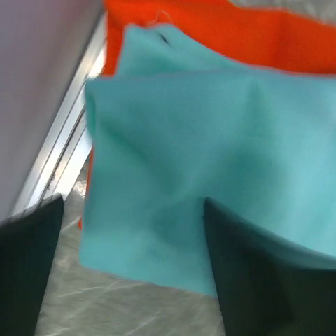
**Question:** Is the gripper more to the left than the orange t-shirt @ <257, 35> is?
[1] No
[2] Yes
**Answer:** 2

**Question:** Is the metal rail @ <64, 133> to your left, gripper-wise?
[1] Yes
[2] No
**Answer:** 1

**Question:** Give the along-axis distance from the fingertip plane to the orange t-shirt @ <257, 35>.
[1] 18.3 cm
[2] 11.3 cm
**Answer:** 2

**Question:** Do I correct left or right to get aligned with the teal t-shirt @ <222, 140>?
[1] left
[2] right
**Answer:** 2

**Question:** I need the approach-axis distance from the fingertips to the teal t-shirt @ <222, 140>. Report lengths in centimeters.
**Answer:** 2.7 cm.

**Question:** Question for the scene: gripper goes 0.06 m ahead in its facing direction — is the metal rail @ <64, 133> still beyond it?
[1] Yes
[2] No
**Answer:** 1

